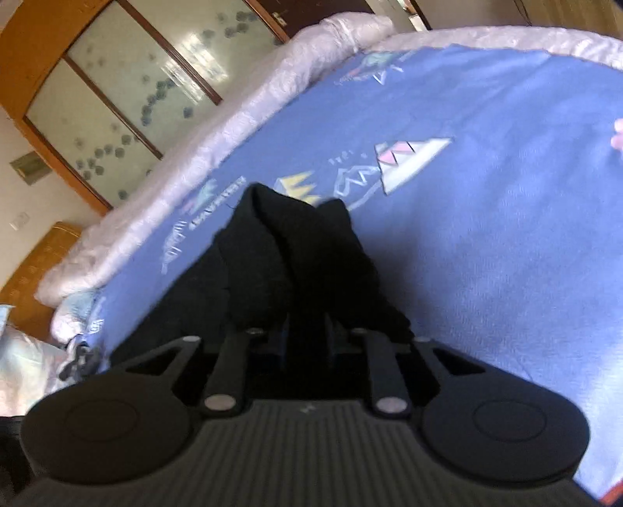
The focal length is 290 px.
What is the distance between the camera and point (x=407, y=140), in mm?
Somewhere near 296 mm.

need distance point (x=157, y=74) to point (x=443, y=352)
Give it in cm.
About 228.6 cm.

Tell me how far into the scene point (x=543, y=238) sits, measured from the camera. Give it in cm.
About 13.5 cm.

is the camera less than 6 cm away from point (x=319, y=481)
yes

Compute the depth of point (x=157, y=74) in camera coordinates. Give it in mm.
It's roughly 1597 mm from the lens.

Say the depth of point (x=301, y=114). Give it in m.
About 0.624 m from the camera.

